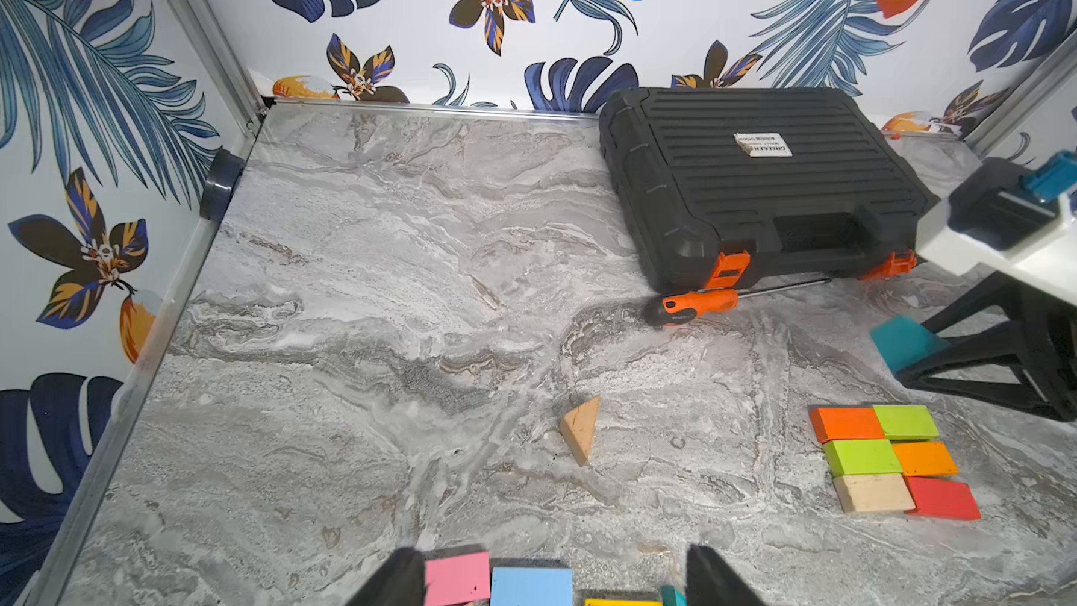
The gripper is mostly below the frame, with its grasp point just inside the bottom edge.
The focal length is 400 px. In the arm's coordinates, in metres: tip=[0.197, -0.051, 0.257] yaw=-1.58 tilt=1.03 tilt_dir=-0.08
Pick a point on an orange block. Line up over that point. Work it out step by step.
Orange block: pixel (836, 423)
Spot straight below the gripper: (517, 598)
Gap right in the picture ≈ 0.300 m
Gap up in the picture ≈ 0.137 m
Picture right, in the arm's axes = (cos(yaw), sin(yaw)) = (cos(-1.58), sin(-1.58)) = (-0.009, -1.000)
Picture up, in the arm's axes = (-sin(yaw), cos(yaw)) = (1.000, -0.009)
Move = gap right × picture right + gap up × picture up = 0.300 × (-0.009, -1.000) + 0.137 × (1.000, -0.009) = (0.134, -0.301) m
Goal = tip + move = (0.197, -0.051) + (0.134, -0.301) = (0.331, -0.352) m
Length of the move = √(0.134² + (-0.301)²) = 0.329 m
Lined up before moving (within 0.02 m)? 0.329 ≥ 0.02, so no
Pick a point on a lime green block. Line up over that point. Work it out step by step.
Lime green block: pixel (852, 455)
Spot straight below the gripper: (517, 598)
Gap right in the picture ≈ 0.305 m
Gap up in the picture ≈ 0.107 m
Picture right, in the arm's axes = (cos(yaw), sin(yaw)) = (cos(-1.58), sin(-1.58)) = (-0.009, -1.000)
Picture up, in the arm's axes = (-sin(yaw), cos(yaw)) = (1.000, -0.009)
Move = gap right × picture right + gap up × picture up = 0.305 × (-0.009, -1.000) + 0.107 × (1.000, -0.009) = (0.104, -0.306) m
Goal = tip + move = (0.197, -0.051) + (0.104, -0.306) = (0.301, -0.357) m
Length of the move = √(0.104² + (-0.306)²) = 0.323 m
Lined up before moving (within 0.02 m)? 0.323 ≥ 0.02, so no
